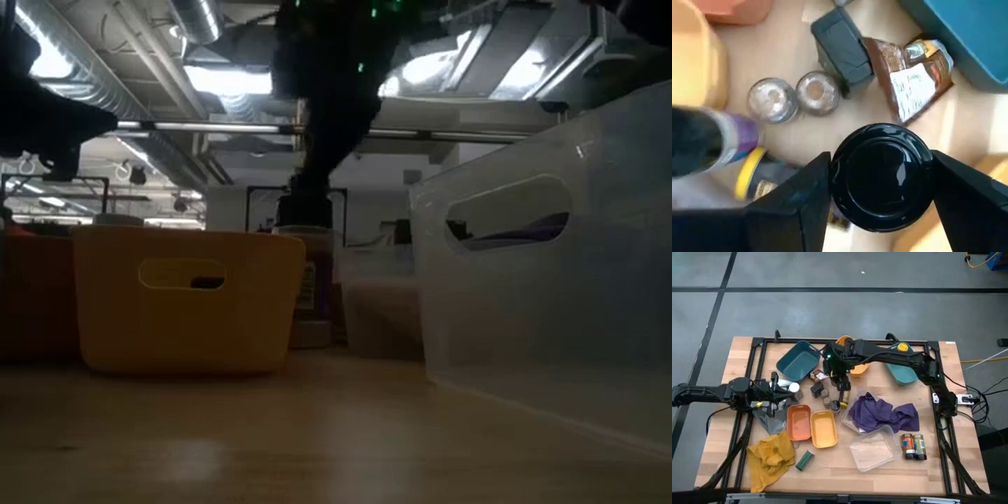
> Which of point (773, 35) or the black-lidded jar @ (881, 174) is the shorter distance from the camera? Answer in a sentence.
Looking at point (773, 35) and the black-lidded jar @ (881, 174), the camera sits closer to the black-lidded jar @ (881, 174).
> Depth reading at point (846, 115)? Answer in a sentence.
The z-distance from the camera to point (846, 115) is 0.250 m.
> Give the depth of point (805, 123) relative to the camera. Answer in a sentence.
The estimated depth of point (805, 123) from the camera is 0.249 m.
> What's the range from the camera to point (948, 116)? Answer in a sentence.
Relative to the camera, point (948, 116) sits at a depth of 0.254 m.
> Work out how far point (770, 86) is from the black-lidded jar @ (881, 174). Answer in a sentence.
distance from point (770, 86) to the black-lidded jar @ (881, 174) is roughly 0.135 m
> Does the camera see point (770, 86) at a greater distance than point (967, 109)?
No.
